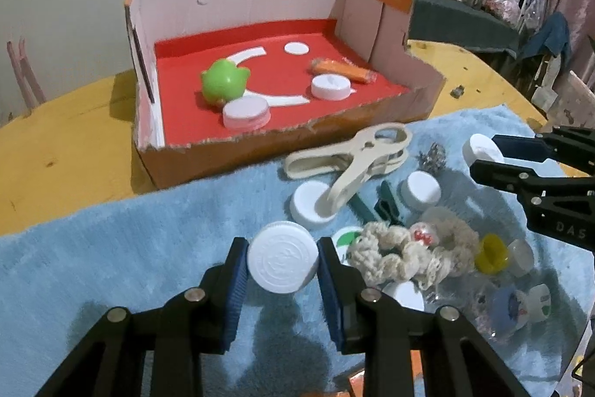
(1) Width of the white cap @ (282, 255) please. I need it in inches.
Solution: Around 1.2 in
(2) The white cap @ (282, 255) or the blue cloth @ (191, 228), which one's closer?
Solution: The white cap
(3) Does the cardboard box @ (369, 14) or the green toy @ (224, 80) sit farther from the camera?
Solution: The cardboard box
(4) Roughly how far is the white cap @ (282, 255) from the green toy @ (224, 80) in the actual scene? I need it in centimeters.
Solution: Around 16.7 cm
